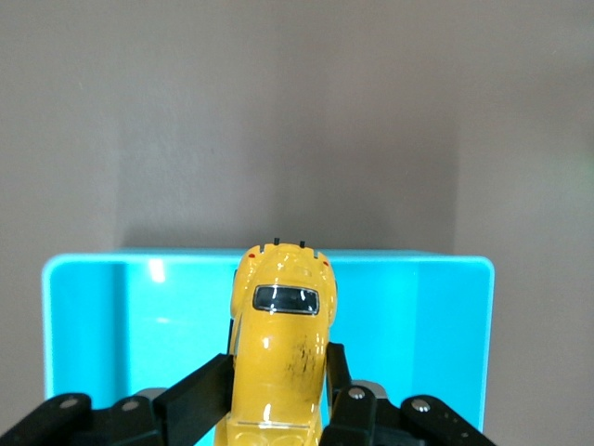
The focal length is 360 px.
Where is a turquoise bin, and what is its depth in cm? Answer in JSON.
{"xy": [135, 320], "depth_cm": 33.2}
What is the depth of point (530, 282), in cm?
41.2
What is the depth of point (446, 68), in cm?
37.2
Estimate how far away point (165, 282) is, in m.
0.334
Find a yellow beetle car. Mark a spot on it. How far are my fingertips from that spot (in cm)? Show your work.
Where the fingertips would meet: pixel (277, 363), depth ~ 16.4 cm
Yellow beetle car: pixel (283, 299), depth ~ 14.7 cm
Ahead = object depth - fingertip depth = 14.7 - 16.4 = -1.7 cm
Right of the fingertips ~ 0.4 cm
Down from the fingertips ~ -3.3 cm
Straight-line distance = sqrt(ahead**2 + right**2 + down**2) = sqrt((-1.7)**2 + 0.4**2 + (-3.3)**2) = 3.7 cm
